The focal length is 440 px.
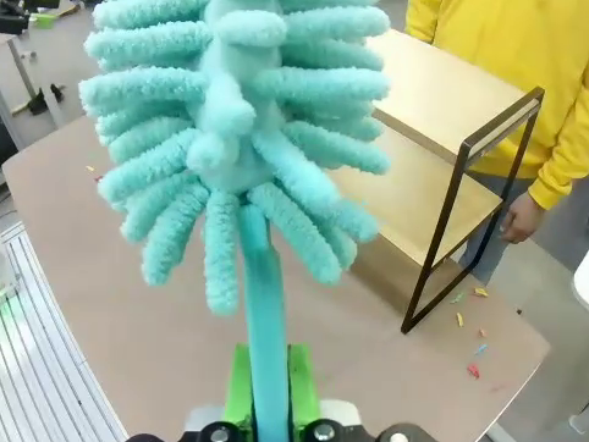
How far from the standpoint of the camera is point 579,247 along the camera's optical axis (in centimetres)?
181.9

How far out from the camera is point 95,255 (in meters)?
0.787

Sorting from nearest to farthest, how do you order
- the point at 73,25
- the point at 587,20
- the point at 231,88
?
the point at 231,88
the point at 587,20
the point at 73,25

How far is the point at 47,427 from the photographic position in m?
0.689

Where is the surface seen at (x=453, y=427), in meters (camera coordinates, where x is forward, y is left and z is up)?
(0.553, -0.231, -0.288)

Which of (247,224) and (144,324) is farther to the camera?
(144,324)

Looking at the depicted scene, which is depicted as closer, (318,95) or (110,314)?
(318,95)

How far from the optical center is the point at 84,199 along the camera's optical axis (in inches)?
35.21

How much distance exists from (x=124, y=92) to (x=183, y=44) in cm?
1.8

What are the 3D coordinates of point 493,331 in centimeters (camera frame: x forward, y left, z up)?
(64.9, -32.2, -17.2)

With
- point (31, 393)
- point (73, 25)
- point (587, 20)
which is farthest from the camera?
point (73, 25)

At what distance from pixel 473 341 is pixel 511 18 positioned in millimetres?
559

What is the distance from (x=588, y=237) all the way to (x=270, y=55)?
7.514ft

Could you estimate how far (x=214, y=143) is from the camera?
0.290ft

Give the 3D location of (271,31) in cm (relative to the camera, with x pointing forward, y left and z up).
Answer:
(8.4, 0.4, 3.9)

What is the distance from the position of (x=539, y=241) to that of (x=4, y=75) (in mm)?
3795

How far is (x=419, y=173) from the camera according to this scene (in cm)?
66.2

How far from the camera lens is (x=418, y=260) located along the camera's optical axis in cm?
55.3

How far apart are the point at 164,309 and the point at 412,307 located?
397 mm

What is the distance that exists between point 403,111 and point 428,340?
0.363 m

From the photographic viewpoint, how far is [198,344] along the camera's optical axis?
25.93 inches

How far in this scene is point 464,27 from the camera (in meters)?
0.764

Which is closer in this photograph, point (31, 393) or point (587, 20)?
point (587, 20)
